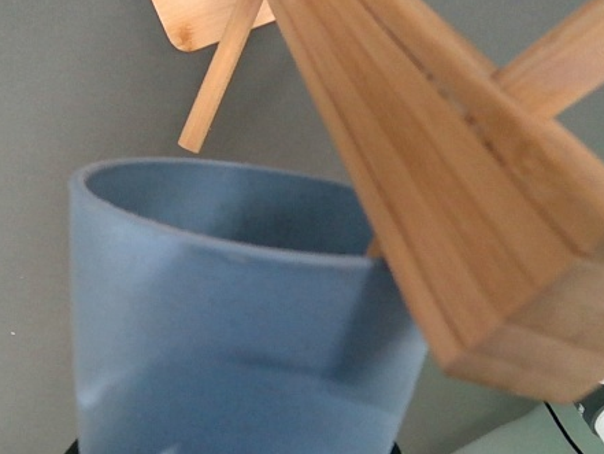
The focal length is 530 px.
| the cup at (x=230, y=381) ↔ point (x=523, y=390) distance | 4.4 cm |
| point (x=266, y=170) ↔ point (x=273, y=51) distance | 25.7 cm |
| point (x=37, y=447) ↔ point (x=515, y=187) distance | 74.3 cm |
| point (x=114, y=169) ↔ point (x=326, y=327) distance | 6.6 cm |
| point (x=326, y=327) depth from viewpoint | 8.4 cm |
| nearest to cam (point (x=37, y=447)|point (x=523, y=390)) | point (x=523, y=390) |
